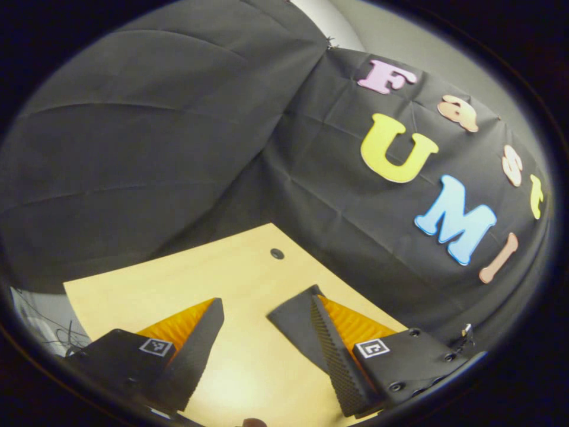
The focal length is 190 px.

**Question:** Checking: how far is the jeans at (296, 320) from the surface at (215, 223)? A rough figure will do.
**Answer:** 1.00 m

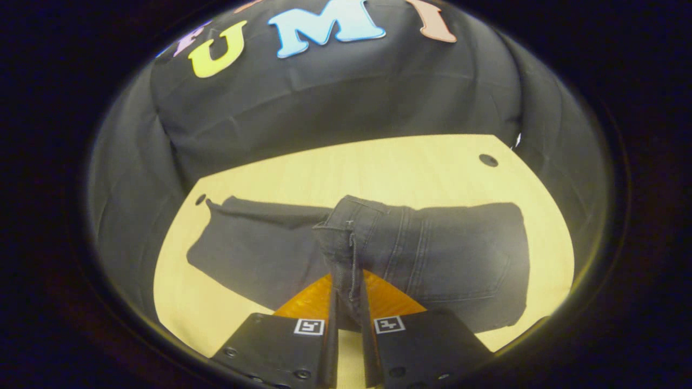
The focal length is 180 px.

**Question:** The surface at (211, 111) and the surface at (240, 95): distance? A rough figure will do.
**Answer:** 0.09 m

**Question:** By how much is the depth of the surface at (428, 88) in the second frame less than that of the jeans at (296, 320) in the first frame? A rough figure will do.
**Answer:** 0.14 m

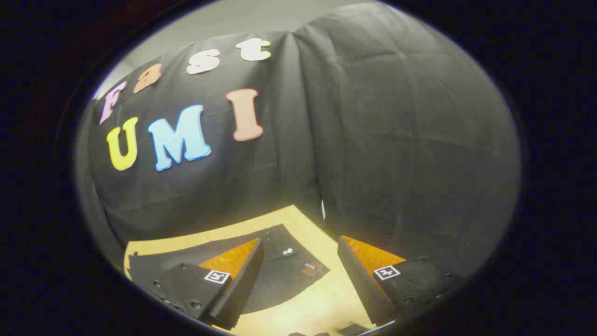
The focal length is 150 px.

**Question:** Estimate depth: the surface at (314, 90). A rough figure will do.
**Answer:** 0.65 m

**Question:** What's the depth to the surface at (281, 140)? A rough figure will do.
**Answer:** 0.76 m

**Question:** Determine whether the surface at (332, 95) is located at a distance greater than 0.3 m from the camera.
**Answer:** yes

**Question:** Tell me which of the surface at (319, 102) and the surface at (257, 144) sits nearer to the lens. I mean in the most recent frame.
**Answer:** the surface at (319, 102)

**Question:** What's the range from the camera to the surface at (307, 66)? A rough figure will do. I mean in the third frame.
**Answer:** 0.63 m

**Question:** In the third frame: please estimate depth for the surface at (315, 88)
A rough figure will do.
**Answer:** 0.64 m

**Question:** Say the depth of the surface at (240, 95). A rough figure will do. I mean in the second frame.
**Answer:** 0.33 m

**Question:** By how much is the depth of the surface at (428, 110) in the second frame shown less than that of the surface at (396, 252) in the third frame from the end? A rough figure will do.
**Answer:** 0.41 m

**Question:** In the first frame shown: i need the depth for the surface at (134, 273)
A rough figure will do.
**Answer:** 0.31 m

